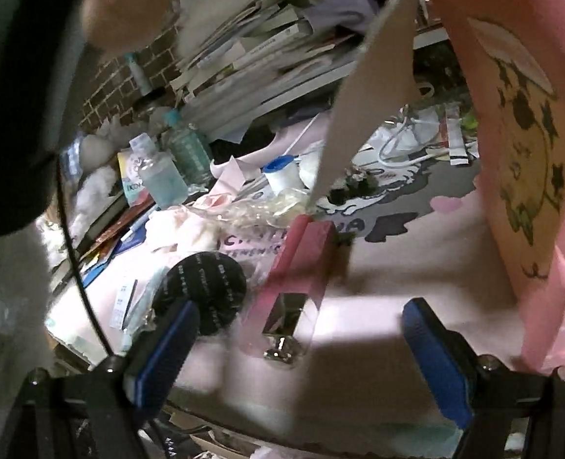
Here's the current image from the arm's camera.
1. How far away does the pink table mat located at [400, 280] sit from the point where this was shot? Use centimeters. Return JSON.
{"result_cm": 14.6}
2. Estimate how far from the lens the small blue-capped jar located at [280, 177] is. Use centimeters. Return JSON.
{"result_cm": 24.5}
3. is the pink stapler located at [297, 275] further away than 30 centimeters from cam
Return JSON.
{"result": false}
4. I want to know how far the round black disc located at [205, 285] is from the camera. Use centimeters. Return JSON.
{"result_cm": 17.9}
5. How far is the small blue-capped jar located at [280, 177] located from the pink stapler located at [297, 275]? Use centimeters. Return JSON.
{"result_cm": 11.0}
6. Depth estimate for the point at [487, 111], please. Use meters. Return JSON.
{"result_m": 0.133}
